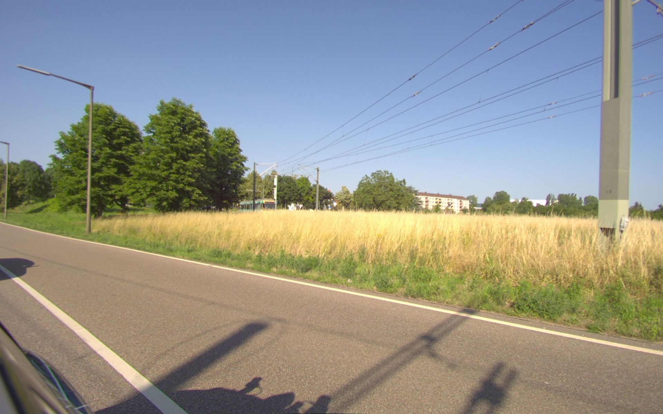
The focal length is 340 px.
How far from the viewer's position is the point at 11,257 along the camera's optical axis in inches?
436

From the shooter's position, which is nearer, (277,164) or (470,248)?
(470,248)

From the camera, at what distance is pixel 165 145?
29.0 metres

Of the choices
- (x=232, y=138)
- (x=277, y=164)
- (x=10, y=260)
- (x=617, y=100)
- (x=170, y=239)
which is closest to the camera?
(x=617, y=100)

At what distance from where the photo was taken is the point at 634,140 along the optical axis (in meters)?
6.70

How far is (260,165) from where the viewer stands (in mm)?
44492

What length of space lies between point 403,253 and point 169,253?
26.4 feet

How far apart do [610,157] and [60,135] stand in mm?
37766

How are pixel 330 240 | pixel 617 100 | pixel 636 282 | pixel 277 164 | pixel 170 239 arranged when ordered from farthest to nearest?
pixel 277 164 > pixel 170 239 > pixel 330 240 > pixel 617 100 > pixel 636 282

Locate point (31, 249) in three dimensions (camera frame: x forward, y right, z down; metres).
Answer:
(13.58, -11.64, 1.66)

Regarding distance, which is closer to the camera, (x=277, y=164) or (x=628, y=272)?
(x=628, y=272)

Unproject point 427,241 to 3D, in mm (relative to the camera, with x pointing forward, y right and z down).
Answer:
(8134, 2395, 816)

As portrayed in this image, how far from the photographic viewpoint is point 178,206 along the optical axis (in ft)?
101

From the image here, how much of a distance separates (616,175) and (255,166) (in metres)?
41.1

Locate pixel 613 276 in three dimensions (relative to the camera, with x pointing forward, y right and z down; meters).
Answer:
(5.49, 4.58, 1.09)

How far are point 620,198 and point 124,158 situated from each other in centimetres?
3615

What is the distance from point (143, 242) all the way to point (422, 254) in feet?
42.7

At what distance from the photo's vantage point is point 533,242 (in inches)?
274

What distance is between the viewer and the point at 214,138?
38.6 meters

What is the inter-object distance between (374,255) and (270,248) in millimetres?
3941

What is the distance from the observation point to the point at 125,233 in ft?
61.3

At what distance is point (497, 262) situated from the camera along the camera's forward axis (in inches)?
253
